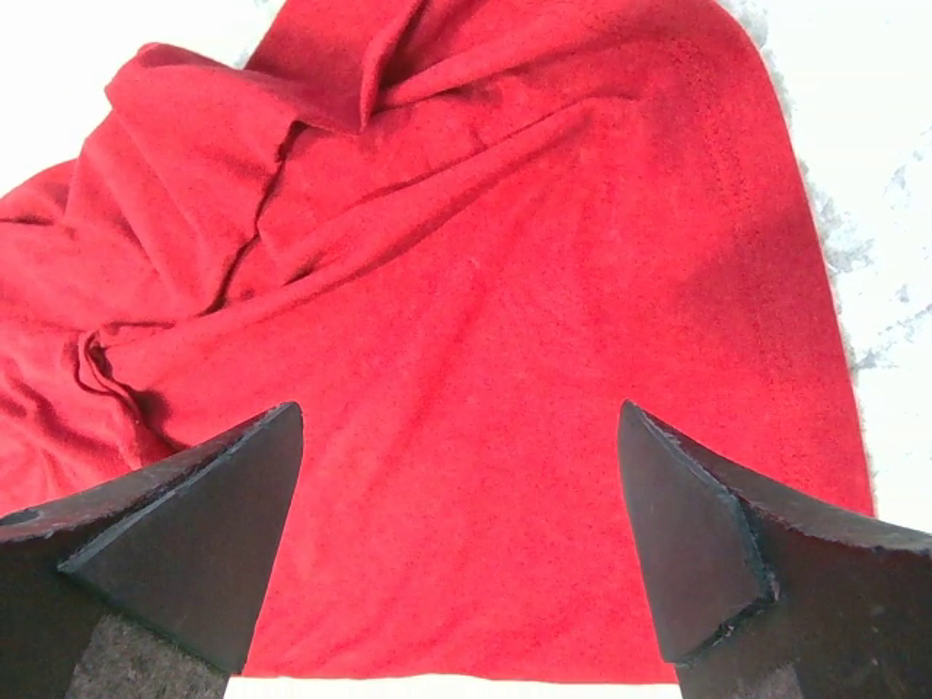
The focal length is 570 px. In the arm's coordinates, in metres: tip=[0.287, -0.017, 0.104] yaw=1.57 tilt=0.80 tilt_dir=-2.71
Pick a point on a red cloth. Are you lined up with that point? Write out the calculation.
Red cloth: at (457, 226)
Spot straight below the gripper: (560, 356)
Error right in the image ≈ -0.044 m
Error up in the image ≈ 0.053 m
Image right, in the arm's axes = (cos(yaw), sin(yaw)) = (cos(1.57), sin(1.57)) = (0.001, 1.000)
Image up, in the arm's axes = (-sin(yaw), cos(yaw)) = (-1.000, 0.001)
Move = error right × image right + error up × image up = -0.044 × (0.001, 1.000) + 0.053 × (-1.000, 0.001) = (-0.053, -0.044) m
Target = tip + move = (0.287, -0.017) + (-0.053, -0.044) = (0.234, -0.061) m
Length of the move = √((-0.053)² + (-0.044)²) = 0.069 m
Lined up (within 0.02 m)? 0.069 ≥ 0.02, so no
